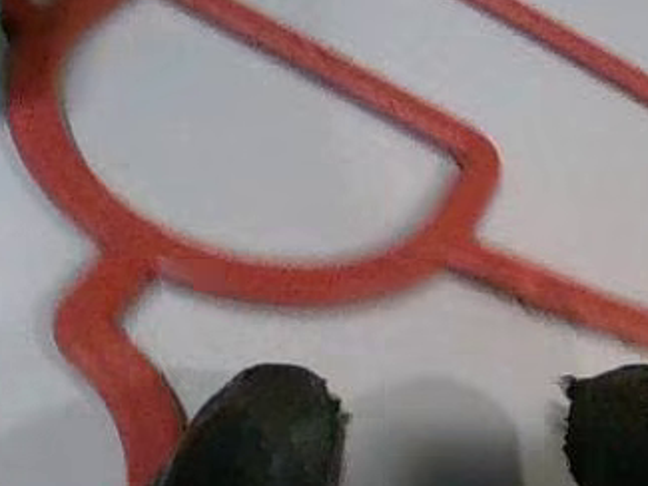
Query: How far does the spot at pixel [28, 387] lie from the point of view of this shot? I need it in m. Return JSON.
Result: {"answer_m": 0.102}
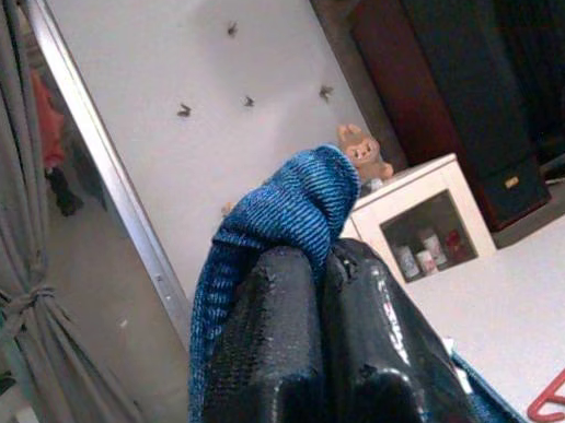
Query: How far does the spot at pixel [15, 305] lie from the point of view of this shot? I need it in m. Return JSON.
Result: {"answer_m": 1.154}
